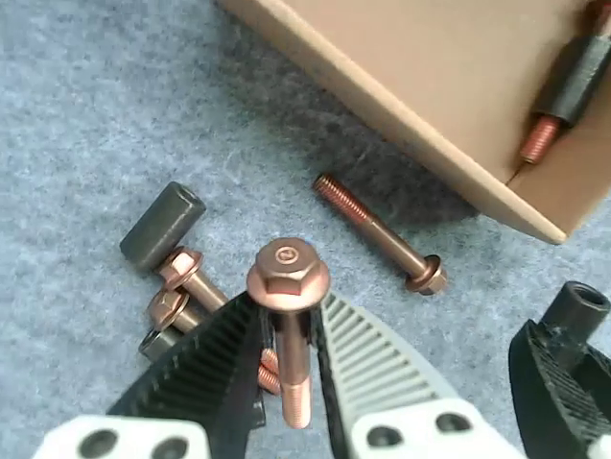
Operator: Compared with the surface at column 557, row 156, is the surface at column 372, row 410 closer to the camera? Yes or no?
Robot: Yes
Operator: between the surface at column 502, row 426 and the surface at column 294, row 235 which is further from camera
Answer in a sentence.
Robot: Given the surface at column 502, row 426 and the surface at column 294, row 235, the farther one from the lens is the surface at column 502, row 426.
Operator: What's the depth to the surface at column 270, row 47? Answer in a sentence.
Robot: The surface at column 270, row 47 lies at roughly 17 centimeters from the camera.
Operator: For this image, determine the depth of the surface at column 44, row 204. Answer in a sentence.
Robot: The surface at column 44, row 204 lies at roughly 18 centimeters from the camera.
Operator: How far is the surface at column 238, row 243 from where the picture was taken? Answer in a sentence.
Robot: The surface at column 238, row 243 lies at roughly 19 centimeters from the camera.
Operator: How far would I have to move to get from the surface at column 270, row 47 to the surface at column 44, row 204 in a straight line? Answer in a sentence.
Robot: The distance from the surface at column 270, row 47 to the surface at column 44, row 204 is 11 centimeters.
